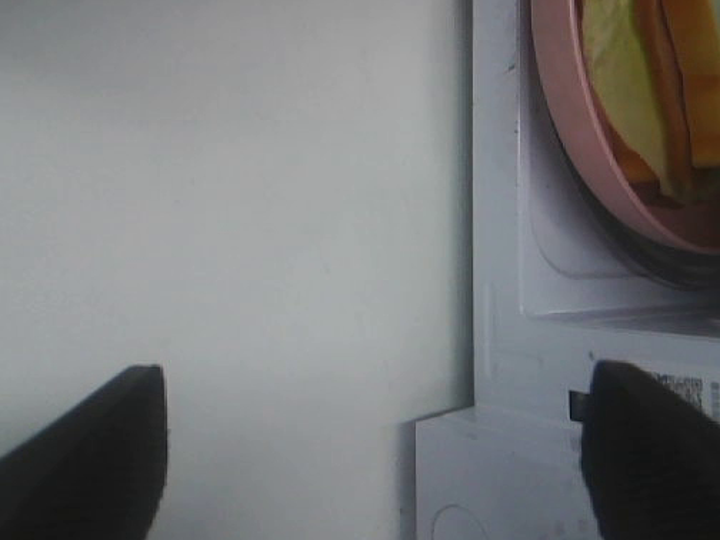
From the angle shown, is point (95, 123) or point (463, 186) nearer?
point (95, 123)

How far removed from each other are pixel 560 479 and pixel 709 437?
168mm

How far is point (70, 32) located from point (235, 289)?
0.361 ft

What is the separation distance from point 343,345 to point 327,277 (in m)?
0.030

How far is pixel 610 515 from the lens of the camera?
0.371 feet

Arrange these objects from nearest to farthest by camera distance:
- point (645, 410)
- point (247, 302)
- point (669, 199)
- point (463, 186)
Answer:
1. point (645, 410)
2. point (247, 302)
3. point (669, 199)
4. point (463, 186)

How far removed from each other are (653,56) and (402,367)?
0.573ft

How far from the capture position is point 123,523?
10.3 centimetres

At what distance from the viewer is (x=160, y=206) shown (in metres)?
0.268

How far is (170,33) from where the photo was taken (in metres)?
0.268

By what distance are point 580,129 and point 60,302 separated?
207 mm

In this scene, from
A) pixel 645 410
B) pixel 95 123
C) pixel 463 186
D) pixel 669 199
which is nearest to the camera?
pixel 645 410

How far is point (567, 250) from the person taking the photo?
1.069 feet

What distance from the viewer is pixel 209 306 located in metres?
0.279

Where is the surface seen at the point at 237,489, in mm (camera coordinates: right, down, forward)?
(-48, 85, 287)

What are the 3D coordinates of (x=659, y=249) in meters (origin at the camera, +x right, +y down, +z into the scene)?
(0.149, -0.010, 0.355)

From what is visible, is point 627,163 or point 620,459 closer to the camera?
point 620,459

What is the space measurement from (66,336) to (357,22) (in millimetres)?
178

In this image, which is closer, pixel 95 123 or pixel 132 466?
pixel 132 466

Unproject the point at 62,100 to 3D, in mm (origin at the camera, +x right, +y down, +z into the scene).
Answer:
(-103, -59, 249)

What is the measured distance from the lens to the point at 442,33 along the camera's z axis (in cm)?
34.1

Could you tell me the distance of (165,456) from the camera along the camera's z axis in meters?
0.122

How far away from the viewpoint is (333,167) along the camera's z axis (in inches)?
12.16
